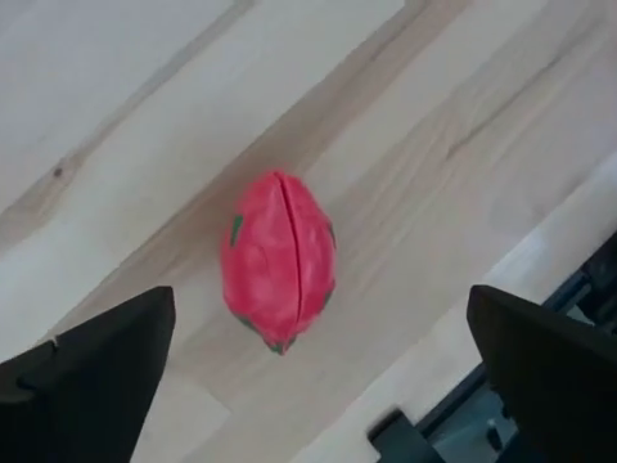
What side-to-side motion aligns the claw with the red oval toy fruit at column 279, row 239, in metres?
0.013 metres to the left
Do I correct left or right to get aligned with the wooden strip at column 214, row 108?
left
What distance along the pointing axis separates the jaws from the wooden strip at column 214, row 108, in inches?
3.5 inches
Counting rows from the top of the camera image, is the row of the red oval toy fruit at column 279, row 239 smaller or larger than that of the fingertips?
smaller
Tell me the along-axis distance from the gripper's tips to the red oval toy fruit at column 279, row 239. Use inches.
1.7 inches
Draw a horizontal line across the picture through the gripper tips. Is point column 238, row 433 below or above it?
below
